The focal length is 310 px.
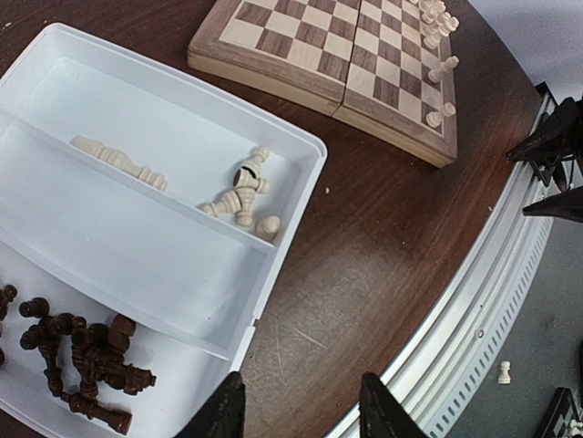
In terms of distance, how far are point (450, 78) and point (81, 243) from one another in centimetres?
42.4

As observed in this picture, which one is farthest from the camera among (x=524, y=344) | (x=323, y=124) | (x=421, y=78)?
(x=524, y=344)

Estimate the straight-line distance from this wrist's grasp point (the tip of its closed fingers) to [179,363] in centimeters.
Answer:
14.0

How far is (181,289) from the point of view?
0.20 m

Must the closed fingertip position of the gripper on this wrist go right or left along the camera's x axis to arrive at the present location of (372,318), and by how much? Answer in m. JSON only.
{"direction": "right", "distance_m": 0.062}

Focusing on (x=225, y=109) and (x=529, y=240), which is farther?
(x=529, y=240)

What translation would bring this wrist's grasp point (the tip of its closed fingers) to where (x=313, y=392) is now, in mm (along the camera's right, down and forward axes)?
(10, 81, 133)

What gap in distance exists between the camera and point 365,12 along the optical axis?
0.961 ft

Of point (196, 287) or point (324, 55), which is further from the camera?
point (324, 55)

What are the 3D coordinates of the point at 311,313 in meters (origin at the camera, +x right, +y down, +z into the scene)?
(0.010, 0.068, 0.238)

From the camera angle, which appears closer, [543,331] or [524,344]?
[524,344]

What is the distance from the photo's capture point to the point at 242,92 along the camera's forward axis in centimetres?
25.1

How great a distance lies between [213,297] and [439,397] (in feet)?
0.81

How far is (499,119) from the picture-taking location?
1.272 ft

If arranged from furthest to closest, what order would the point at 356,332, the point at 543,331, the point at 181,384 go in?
the point at 543,331 > the point at 356,332 > the point at 181,384

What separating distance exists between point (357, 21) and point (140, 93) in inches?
9.40

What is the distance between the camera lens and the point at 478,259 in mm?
313

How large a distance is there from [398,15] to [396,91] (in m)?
0.14

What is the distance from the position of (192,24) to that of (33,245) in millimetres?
246

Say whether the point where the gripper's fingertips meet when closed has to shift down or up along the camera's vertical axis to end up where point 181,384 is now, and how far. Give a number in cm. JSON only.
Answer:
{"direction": "down", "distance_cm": 5.9}

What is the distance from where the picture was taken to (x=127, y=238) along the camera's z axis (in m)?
0.20

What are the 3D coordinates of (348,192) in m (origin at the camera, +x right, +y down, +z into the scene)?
(0.043, -0.031, 0.268)

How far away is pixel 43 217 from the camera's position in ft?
0.58

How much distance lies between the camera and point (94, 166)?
0.626ft

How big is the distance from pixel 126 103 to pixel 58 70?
85 millimetres

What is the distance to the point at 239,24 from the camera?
23.5cm

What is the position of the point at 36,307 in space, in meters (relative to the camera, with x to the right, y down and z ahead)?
(-0.185, 0.055, 0.156)
